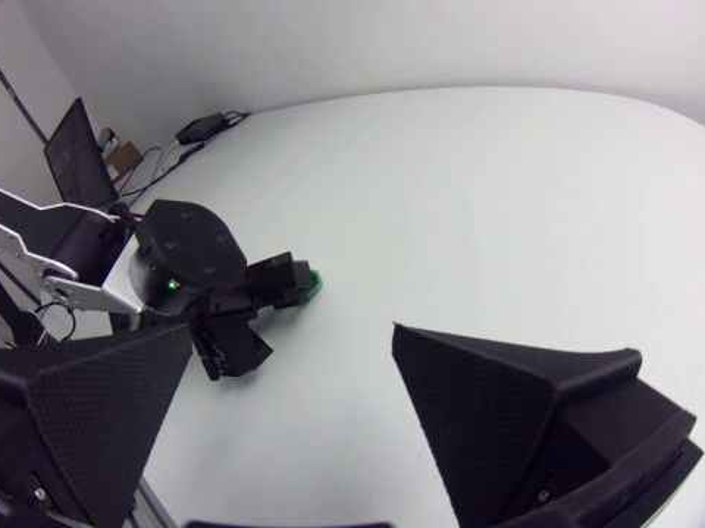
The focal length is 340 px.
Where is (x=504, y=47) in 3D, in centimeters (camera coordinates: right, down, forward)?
(32.5, -41.7, 51.6)

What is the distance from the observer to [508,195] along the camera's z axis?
0.379m

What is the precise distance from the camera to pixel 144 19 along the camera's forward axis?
84.9 centimetres

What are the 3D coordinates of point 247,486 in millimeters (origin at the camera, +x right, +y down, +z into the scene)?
(-86, 206, 246)

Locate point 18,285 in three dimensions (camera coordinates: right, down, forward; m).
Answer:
(-2.635, 0.225, 1.665)

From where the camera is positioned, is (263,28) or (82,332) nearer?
(82,332)

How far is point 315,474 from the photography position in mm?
242

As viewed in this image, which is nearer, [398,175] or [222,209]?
[398,175]

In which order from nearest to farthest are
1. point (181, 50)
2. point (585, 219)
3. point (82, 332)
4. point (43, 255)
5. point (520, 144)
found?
point (43, 255) → point (585, 219) → point (520, 144) → point (82, 332) → point (181, 50)

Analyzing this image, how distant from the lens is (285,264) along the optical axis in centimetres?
26.8

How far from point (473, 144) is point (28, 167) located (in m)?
2.874

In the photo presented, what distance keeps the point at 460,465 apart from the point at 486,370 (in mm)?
30

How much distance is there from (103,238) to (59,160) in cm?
133.0

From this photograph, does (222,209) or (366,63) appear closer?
(222,209)

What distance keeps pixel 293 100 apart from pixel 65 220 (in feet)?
2.952

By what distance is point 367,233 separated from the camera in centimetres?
42.4

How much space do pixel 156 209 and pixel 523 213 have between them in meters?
0.367

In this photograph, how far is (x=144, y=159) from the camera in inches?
55.27

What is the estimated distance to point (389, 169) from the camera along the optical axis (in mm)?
506

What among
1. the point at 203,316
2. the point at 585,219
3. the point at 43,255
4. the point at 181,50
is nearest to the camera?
the point at 43,255

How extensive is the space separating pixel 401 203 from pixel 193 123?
113.3cm

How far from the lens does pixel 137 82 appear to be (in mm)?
1242

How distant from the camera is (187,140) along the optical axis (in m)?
1.135
